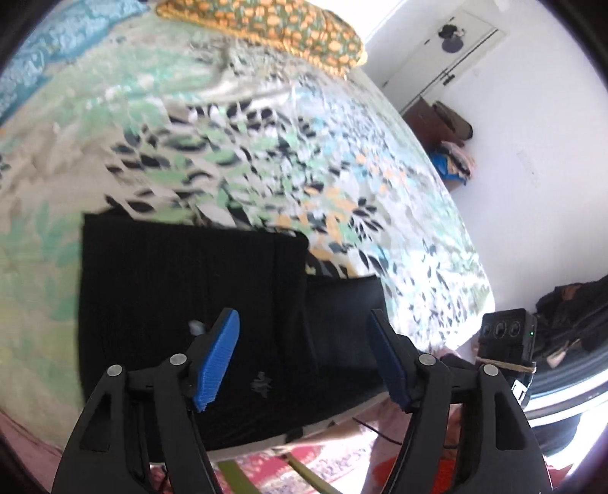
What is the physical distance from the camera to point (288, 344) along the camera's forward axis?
0.24 m

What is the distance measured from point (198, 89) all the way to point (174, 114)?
0.11m

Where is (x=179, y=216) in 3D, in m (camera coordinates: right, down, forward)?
(-0.151, -0.043, 0.263)

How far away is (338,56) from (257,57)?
417 mm

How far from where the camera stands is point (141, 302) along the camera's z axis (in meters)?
0.19

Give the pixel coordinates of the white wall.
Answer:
[532, 151]

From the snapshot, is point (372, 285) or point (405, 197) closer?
point (372, 285)

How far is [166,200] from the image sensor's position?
0.864 feet

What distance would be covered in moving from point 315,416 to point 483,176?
2.31m

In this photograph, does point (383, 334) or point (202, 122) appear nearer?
point (383, 334)

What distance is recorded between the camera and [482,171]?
5.197ft

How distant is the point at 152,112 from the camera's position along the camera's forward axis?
309mm

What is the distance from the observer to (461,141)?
1.67m

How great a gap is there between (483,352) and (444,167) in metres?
1.93

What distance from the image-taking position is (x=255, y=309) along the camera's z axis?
24.5 centimetres

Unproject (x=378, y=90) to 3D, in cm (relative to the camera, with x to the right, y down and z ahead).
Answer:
(43.8, -90.2, 103.9)

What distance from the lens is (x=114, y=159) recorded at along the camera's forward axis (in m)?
0.24

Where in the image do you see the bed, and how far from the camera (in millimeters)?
(265,151), 398 millimeters

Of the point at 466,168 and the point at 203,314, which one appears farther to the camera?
the point at 466,168

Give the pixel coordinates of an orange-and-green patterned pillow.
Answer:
(265, 27)
